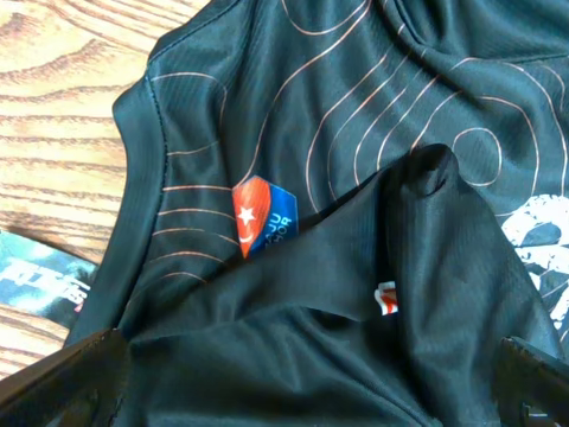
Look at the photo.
What distance separates the black woven label located at (27, 275) from the camera, in mm?

161 mm

How far is the point at (244, 269) from where the picture was taken, in mm?

151 mm

Depth reading at the point at (359, 342), in mm?

153 mm

What is the distance between the camera and the point at (288, 155), in mm?

155 mm

